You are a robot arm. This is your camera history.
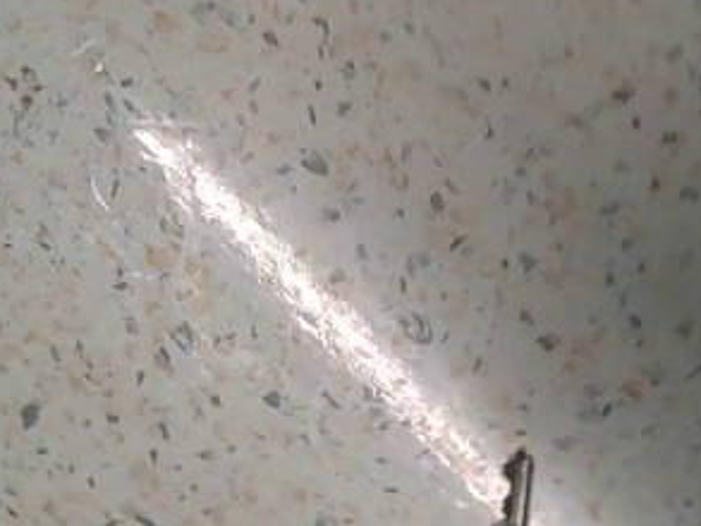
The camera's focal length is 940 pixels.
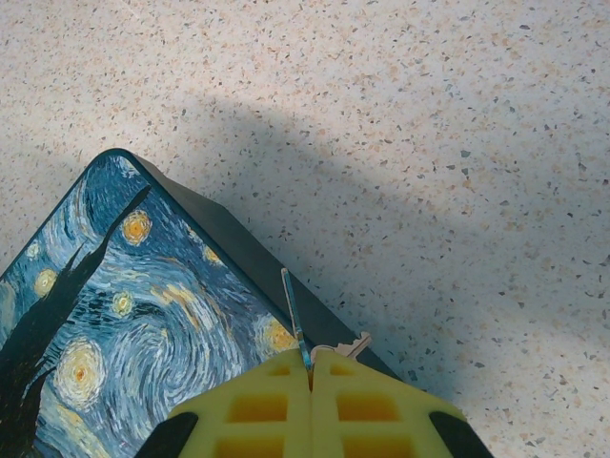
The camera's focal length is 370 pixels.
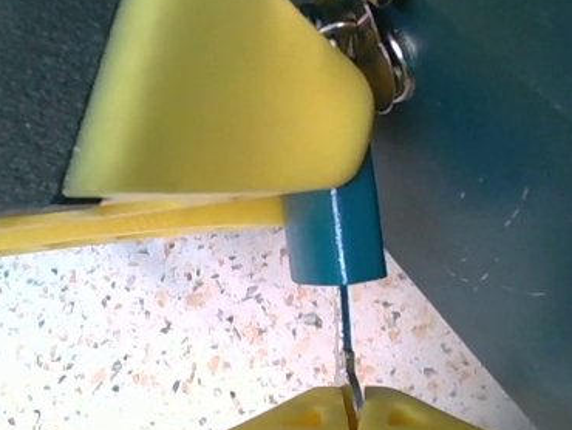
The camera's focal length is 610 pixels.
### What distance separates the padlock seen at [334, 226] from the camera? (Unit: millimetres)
Looking through the camera, the padlock seen at [334, 226] is about 83 mm away.

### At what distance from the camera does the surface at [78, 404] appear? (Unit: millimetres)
The distance between the lens and the surface at [78, 404] is 180 mm.

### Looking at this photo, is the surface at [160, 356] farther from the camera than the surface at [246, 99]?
yes

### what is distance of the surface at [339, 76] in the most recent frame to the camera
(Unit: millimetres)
The surface at [339, 76] in the most recent frame sits 75 mm from the camera.

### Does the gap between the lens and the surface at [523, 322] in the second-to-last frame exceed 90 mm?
yes

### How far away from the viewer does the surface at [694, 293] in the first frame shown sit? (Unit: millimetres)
Looking through the camera, the surface at [694, 293] in the first frame shown is about 130 mm away.

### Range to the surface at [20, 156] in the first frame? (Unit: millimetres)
The surface at [20, 156] in the first frame lies at roughly 170 mm from the camera.

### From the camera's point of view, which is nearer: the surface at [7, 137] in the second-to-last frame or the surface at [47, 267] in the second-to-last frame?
From the camera's viewpoint, the closer of the surface at [7, 137] in the second-to-last frame and the surface at [47, 267] in the second-to-last frame is the surface at [47, 267] in the second-to-last frame.

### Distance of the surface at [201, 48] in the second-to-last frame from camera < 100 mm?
no

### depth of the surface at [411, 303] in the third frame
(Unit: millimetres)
The surface at [411, 303] in the third frame is at a depth of 156 mm.

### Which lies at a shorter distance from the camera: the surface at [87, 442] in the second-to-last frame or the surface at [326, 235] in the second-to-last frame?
The nearer to the camera, of the surface at [87, 442] in the second-to-last frame and the surface at [326, 235] in the second-to-last frame, is the surface at [87, 442] in the second-to-last frame.

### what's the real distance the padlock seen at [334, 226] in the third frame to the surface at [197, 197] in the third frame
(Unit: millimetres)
The 3D distance between the padlock seen at [334, 226] in the third frame and the surface at [197, 197] in the third frame comes to 23 mm.

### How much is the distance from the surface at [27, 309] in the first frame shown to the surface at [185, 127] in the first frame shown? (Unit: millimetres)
The straight-line distance between the surface at [27, 309] in the first frame shown and the surface at [185, 127] in the first frame shown is 46 mm.

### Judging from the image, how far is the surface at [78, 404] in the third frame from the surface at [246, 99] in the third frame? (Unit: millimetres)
Between the surface at [78, 404] in the third frame and the surface at [246, 99] in the third frame, the distance is 142 mm.

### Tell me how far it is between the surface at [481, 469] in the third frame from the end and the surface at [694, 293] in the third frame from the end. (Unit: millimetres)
Measured in 3D, the distance from the surface at [481, 469] in the third frame from the end to the surface at [694, 293] in the third frame from the end is 44 mm.

